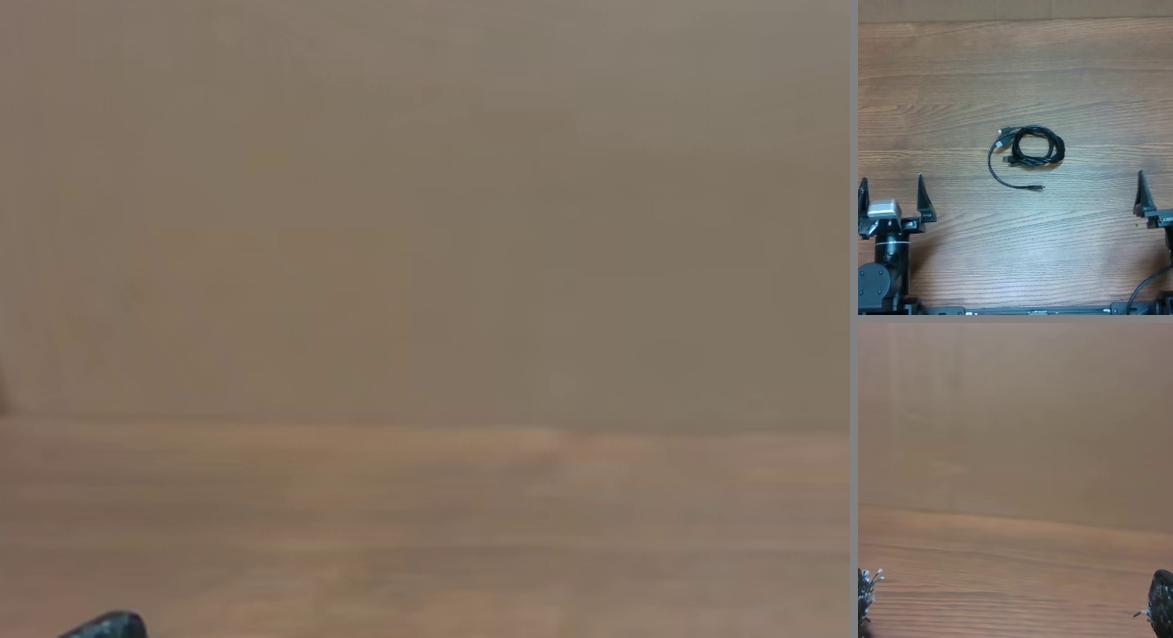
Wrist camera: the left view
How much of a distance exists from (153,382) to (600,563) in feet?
1.33

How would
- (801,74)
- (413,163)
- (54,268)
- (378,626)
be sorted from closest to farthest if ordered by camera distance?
(378,626), (801,74), (413,163), (54,268)

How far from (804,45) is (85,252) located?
53.8 cm

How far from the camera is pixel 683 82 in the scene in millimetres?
552

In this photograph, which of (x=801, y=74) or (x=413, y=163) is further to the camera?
(x=413, y=163)

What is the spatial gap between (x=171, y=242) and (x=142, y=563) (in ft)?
0.83

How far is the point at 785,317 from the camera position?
1.902 feet

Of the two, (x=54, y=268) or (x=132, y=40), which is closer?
(x=132, y=40)

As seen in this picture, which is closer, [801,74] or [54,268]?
[801,74]

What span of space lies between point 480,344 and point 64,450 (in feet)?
1.04

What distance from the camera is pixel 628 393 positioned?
2.047ft

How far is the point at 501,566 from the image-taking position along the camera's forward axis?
18.61 inches

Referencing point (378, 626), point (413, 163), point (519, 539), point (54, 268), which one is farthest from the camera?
point (54, 268)

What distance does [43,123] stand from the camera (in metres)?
0.67

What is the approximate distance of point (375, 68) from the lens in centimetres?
60.1

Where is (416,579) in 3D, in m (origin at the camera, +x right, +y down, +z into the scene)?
(-0.003, 0.144, 0.471)

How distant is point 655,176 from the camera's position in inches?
22.60

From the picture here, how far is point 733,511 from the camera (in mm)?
500

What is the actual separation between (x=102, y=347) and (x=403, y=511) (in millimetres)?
306

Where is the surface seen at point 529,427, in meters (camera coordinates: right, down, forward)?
(0.081, 0.083, 0.646)

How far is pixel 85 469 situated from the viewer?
0.65 m

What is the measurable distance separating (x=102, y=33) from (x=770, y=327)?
0.51m

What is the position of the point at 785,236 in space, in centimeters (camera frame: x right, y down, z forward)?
(25.1, -5.9, 56.4)
